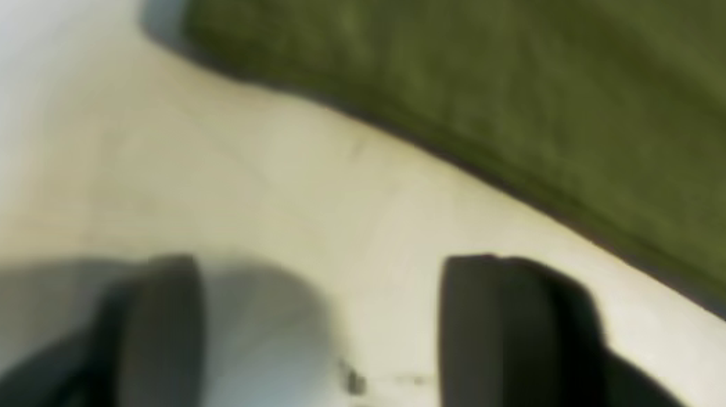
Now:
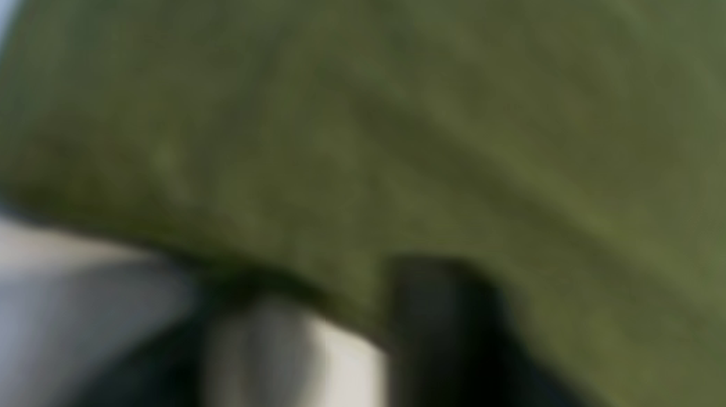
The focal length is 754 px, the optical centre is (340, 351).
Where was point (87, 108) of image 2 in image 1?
out of view
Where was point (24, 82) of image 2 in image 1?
out of view
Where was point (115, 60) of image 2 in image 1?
out of view
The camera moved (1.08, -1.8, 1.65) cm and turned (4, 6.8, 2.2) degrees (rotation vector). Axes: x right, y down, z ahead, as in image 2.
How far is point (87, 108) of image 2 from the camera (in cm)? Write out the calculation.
Match in image 1: out of view, so can't triangulate
Estimated depth ≈ 10.8 cm
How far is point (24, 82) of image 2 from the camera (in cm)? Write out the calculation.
Match in image 1: out of view, so can't triangulate
Estimated depth ≈ 10.5 cm
